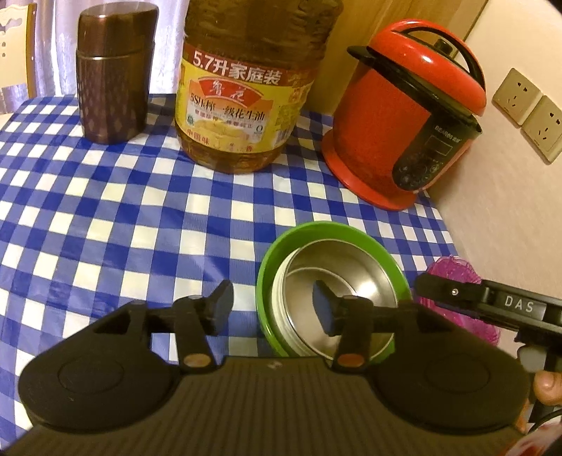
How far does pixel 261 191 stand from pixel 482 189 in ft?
1.293

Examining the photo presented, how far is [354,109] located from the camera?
0.331 meters

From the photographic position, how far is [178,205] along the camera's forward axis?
0.292 metres

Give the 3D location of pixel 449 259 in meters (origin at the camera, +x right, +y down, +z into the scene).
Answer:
(0.244, 0.052, 0.301)

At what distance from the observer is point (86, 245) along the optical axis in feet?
0.740

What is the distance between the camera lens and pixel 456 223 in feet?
1.371

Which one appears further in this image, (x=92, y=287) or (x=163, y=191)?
(x=163, y=191)

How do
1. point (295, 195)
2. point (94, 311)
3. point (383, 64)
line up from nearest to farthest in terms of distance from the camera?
point (94, 311) < point (383, 64) < point (295, 195)

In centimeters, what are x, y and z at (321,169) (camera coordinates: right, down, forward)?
(7.7, -8.3, 40.9)

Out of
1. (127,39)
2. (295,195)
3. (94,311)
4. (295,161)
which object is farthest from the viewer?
(295,161)

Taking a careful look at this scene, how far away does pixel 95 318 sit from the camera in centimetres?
19.1

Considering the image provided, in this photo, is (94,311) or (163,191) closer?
(94,311)

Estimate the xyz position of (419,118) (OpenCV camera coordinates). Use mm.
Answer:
(175, -124, 263)

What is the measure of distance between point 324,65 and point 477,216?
0.391m

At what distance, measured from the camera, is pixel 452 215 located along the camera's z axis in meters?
0.428

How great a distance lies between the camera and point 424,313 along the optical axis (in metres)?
0.082

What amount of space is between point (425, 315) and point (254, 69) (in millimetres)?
241

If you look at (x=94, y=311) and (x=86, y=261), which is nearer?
(x=94, y=311)

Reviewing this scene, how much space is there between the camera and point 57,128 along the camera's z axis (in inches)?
11.58

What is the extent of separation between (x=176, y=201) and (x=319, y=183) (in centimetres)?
20.8

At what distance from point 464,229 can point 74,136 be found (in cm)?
68.6

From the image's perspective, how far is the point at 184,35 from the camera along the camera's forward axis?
0.220 metres

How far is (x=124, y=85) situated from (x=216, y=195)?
0.195m
